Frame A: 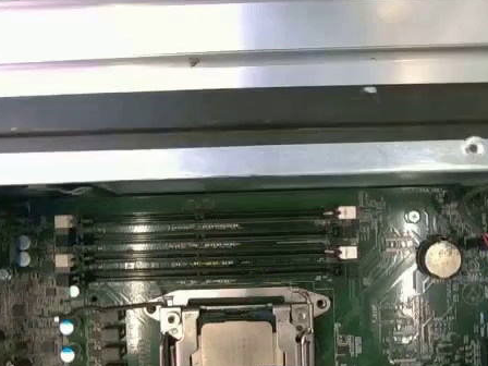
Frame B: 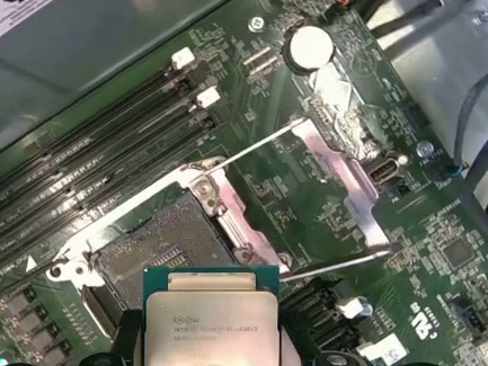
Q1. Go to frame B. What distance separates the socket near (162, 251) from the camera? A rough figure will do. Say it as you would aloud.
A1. Twenty-one centimetres

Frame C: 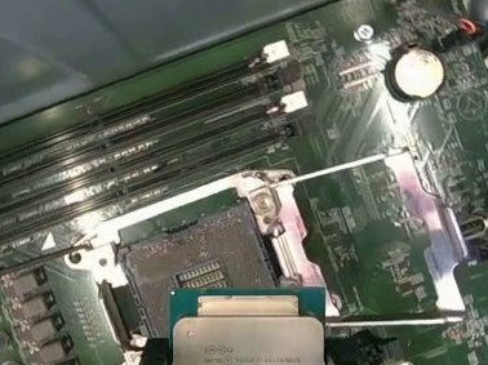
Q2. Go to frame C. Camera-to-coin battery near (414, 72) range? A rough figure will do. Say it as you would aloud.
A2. Twenty-one centimetres

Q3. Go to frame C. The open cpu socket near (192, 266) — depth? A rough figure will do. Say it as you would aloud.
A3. Twenty-one centimetres

